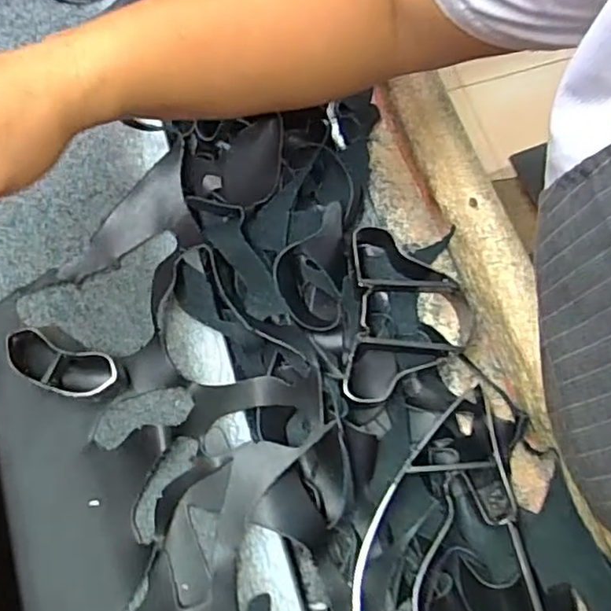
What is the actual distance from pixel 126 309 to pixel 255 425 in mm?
132

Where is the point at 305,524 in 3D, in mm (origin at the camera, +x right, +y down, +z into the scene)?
(0, 143, 406)

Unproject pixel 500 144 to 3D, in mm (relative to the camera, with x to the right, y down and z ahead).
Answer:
(475, -393, 1521)

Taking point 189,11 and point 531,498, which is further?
point 531,498

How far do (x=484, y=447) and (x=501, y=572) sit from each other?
0.081m

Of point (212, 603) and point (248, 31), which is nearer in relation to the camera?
point (248, 31)

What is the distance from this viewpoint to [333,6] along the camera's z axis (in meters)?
0.349

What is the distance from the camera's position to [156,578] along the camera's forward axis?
0.407 meters

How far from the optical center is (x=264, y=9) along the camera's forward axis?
0.336m

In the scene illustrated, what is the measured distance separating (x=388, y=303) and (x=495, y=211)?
0.104 meters

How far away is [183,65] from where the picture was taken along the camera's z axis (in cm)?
33.4

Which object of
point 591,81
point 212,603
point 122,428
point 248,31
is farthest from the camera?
point 122,428

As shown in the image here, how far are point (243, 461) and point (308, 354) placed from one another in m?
0.085

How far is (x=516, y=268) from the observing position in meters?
0.449

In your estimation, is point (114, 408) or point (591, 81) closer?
point (591, 81)

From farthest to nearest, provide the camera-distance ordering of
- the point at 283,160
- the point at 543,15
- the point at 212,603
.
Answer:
the point at 283,160
the point at 212,603
the point at 543,15

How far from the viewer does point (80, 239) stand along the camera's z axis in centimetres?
49.0

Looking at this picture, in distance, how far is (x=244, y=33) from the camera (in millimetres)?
340

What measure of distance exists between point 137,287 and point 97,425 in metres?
0.105

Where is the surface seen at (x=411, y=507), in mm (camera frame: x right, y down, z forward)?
(73, 139, 427)

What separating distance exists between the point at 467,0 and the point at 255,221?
0.222 meters

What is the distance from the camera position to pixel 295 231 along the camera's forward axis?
0.478 metres

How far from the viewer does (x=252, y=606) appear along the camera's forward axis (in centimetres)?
40.2
